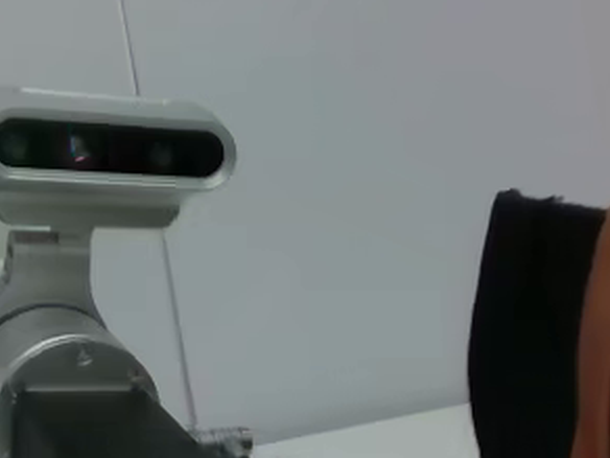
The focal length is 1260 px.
Report the depth value at point x=308, y=193. (Unit: m)
Answer:
0.813
Say the depth of point x=329, y=189. (Unit: m)
Answer:
0.816
need distance point x=308, y=193 to point x=205, y=15
(Unit: m)
Answer:
0.130
how about point x=205, y=15, is it farther than 2 metres from the camera
Answer yes or no.
Answer:
No.
Camera-to-point x=466, y=176 range in m?
Answer:
0.841
i need the depth for point x=214, y=283
(Unit: m)
Answer:
0.802
Compute the norm of the vector from point x=214, y=283 to point x=337, y=260. (Unit: m)
Answer:
0.083
Measure how far point x=329, y=189 and point x=466, y=176 are from each other. (Unit: m)
Answer:
0.093
